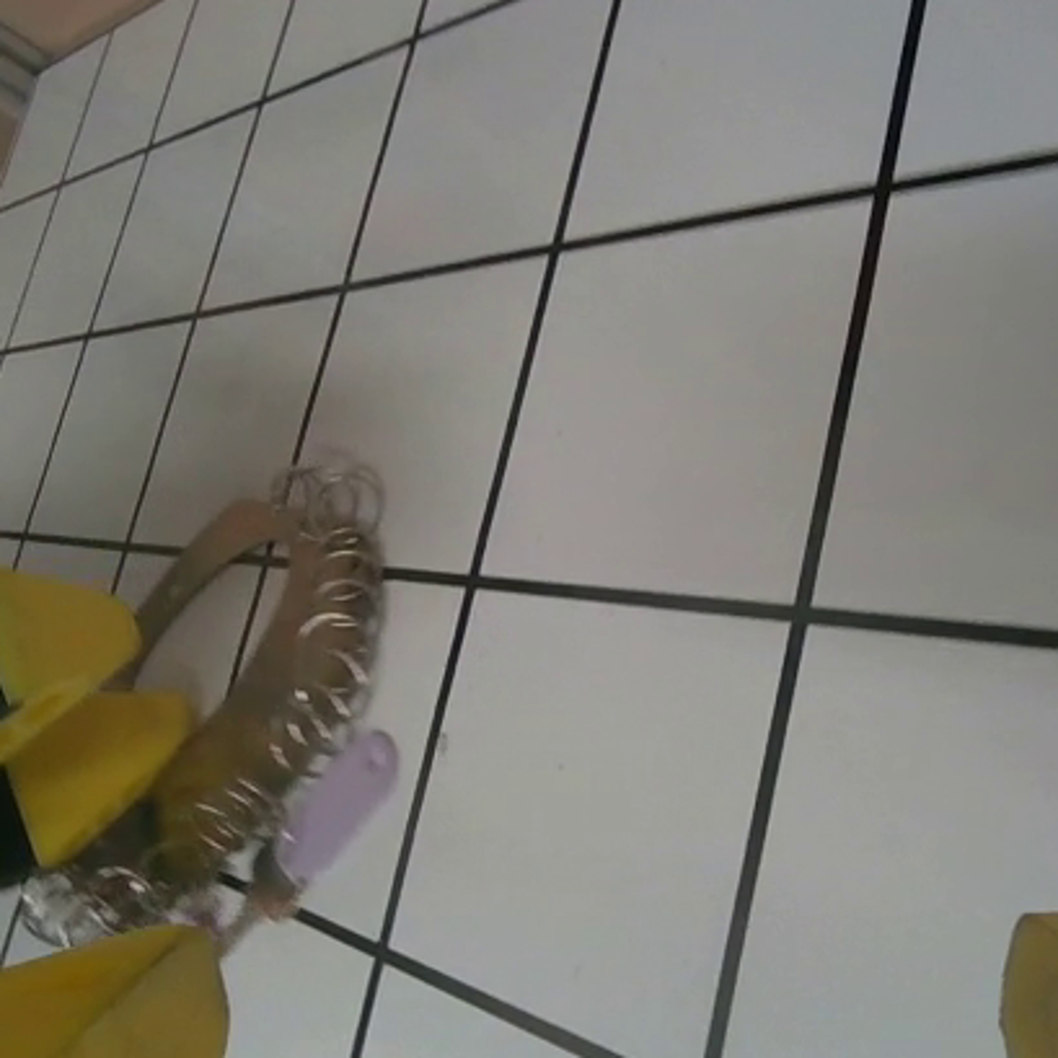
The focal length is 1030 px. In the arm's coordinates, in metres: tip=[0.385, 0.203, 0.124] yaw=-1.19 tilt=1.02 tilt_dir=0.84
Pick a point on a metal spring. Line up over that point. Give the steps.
Metal spring: pixel (254, 751)
Spot straight below the gripper: (994, 991)
Error right in the image ≈ -0.211 m
Error up in the image ≈ 0.077 m
Image right, in the arm's axes = (cos(yaw), sin(yaw)) = (cos(-1.19), sin(-1.19)) = (0.372, -0.928)
Image up, in the arm's axes = (-sin(yaw), cos(yaw)) = (0.928, 0.372)
Move = error right · image right + error up · image up = -0.211 · (0.372, -0.928) + 0.077 · (0.928, 0.372) = (-0.007, 0.224) m
New position = tip + move = (0.385, 0.203) + (-0.007, 0.224) = (0.378, 0.427) m
Length of the move = √((-0.007)² + 0.224²) = 0.224 m
Lined up already (within 0.02 m)? 0.224 ≥ 0.02, so no
